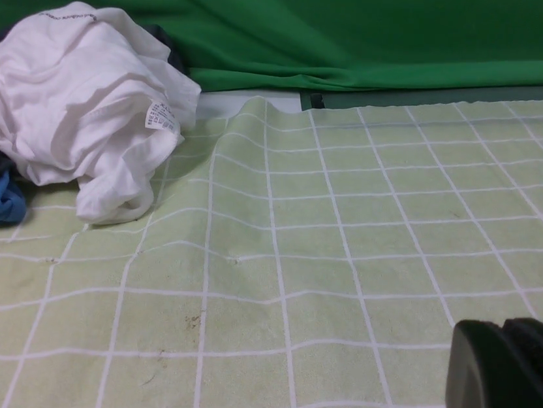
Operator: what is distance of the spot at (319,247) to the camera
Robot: 394 mm
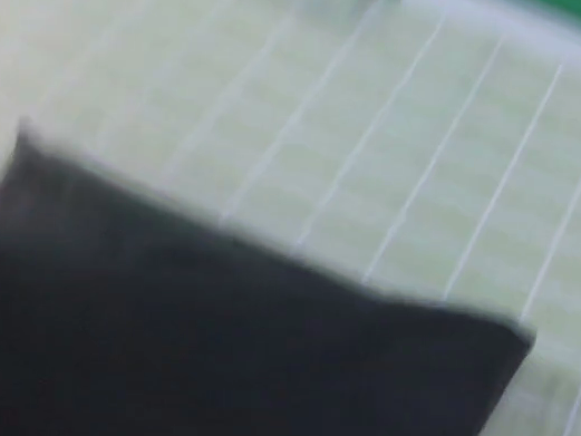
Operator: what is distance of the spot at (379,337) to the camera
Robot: 539 mm
